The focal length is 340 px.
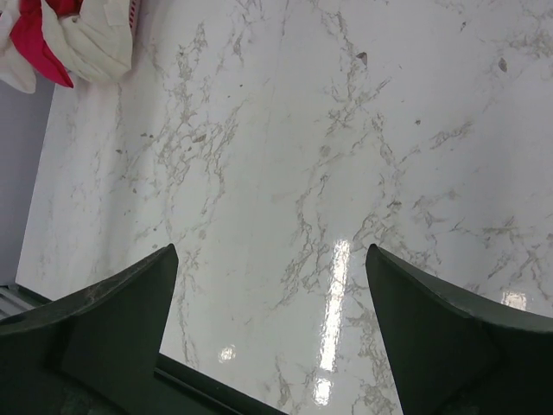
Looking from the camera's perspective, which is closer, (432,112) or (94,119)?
(432,112)

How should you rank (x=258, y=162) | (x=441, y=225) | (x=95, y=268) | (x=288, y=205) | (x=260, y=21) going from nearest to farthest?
(x=441, y=225) → (x=288, y=205) → (x=258, y=162) → (x=260, y=21) → (x=95, y=268)

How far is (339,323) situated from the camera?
1.097ft

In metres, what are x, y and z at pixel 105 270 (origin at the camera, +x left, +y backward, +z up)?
(0.275, -0.546, -0.100)

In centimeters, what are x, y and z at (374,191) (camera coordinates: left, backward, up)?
(-9.9, -33.4, 1.7)

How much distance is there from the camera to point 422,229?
306 millimetres

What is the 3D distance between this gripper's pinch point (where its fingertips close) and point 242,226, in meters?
0.27

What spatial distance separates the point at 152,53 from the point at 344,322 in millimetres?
516

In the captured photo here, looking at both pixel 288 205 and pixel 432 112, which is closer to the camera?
pixel 432 112

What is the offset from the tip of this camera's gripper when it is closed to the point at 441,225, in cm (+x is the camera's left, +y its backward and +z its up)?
(-15.0, -15.0, 0.6)

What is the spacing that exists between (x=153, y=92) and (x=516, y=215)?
0.52 m

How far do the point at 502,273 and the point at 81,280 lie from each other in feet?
1.99

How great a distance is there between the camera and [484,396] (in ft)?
0.22

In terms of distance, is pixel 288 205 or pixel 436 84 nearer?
pixel 436 84

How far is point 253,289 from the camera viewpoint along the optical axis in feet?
1.29

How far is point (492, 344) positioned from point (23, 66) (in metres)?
0.69

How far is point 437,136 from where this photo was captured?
12.23 inches

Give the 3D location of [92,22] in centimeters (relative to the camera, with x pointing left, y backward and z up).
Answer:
(26.7, -48.7, 27.2)

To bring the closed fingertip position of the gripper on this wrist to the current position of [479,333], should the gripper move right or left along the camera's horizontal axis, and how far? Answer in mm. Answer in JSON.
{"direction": "right", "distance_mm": 43}

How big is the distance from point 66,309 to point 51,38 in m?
0.55

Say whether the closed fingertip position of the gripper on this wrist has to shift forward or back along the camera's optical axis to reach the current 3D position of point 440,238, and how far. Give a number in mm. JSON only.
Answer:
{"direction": "forward", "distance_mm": 149}

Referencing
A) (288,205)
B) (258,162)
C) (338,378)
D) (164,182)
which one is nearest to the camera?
(338,378)

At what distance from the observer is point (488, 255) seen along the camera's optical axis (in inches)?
10.90

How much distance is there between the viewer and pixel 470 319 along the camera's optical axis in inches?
2.83

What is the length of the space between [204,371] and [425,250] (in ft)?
0.97

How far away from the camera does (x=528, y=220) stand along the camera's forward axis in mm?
266

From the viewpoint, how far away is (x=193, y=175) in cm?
46.9
